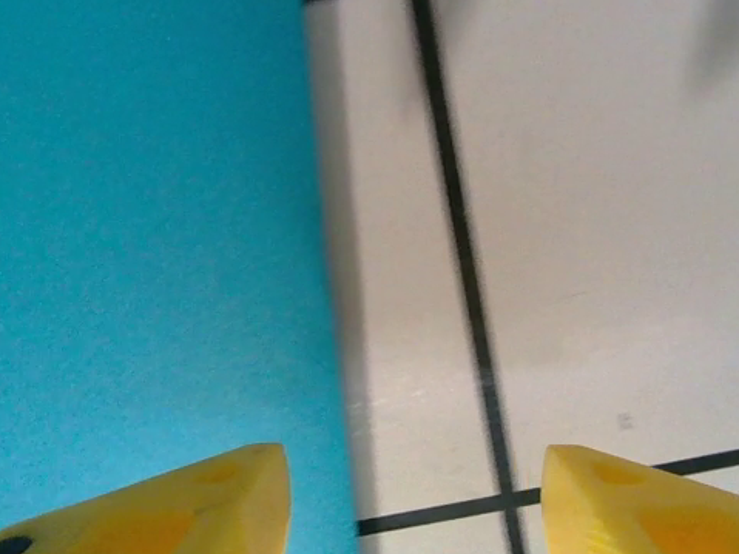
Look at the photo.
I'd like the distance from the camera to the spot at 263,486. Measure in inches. 3.2
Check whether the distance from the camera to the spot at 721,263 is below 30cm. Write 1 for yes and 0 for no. 1
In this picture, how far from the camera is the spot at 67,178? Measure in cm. 10.2
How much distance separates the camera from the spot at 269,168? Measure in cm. 10.1
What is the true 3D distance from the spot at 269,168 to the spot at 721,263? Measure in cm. 8.1
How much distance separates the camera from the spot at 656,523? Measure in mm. 70
